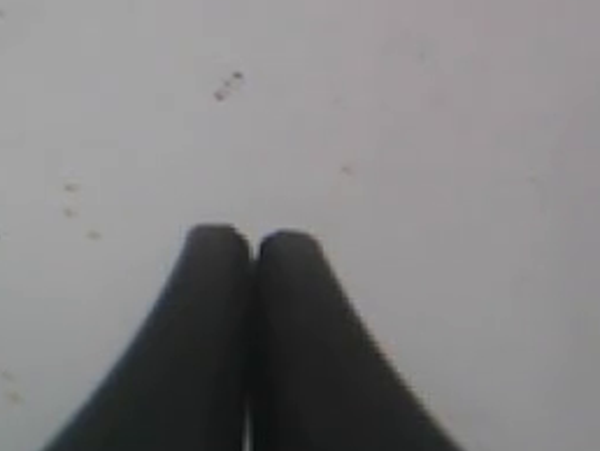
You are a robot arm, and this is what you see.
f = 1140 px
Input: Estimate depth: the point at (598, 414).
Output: 25.5 centimeters
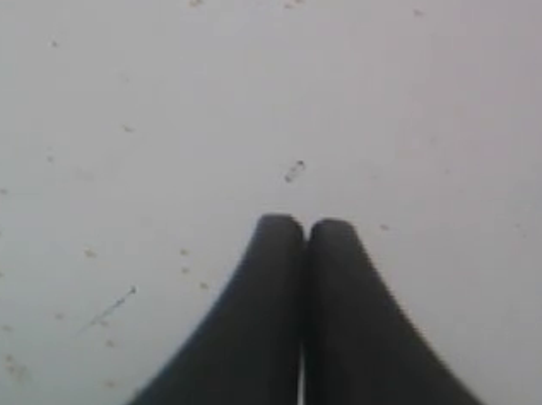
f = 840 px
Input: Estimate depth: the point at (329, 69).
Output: 26.0 centimeters
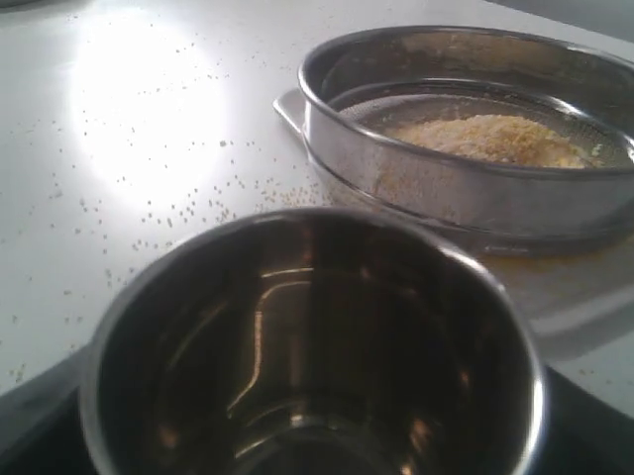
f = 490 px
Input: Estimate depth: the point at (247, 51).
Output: 50.1 centimeters
